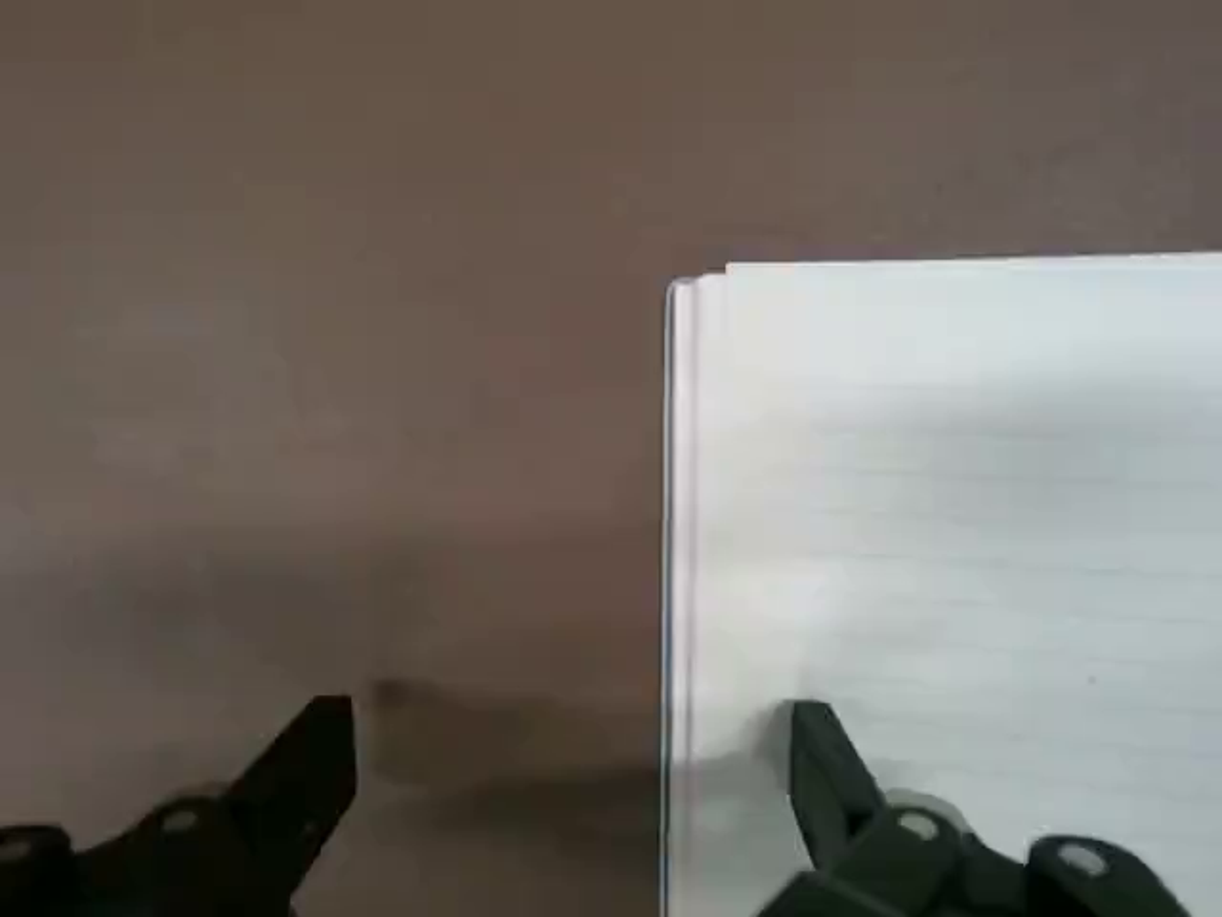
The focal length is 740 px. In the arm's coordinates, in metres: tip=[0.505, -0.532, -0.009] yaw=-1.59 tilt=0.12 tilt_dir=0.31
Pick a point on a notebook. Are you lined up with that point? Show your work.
Notebook: at (955, 572)
Going straight down, the gripper lands at: (575, 709)
Gap right in the picture ~ 0.073 m
Gap up in the picture ~ 0.031 m
Picture right, in the arm's axes = (cos(yaw), sin(yaw)) = (cos(-1.59), sin(-1.59)) = (-0.019, -1.000)
Picture up, in the arm's axes = (-sin(yaw), cos(yaw)) = (1.000, -0.019)
Move = gap right * picture right + gap up * picture up = 0.073 * (-0.019, -1.000) + 0.031 * (1.000, -0.019) = (0.030, -0.074) m
New position = tip + move = (0.505, -0.532) + (0.030, -0.074) = (0.535, -0.606) m
Distance to move = sqrt(0.030**2 + (-0.074)**2) = 0.080 m
Lined up (within 0.02 m)? 0.080 >= 0.02, so no
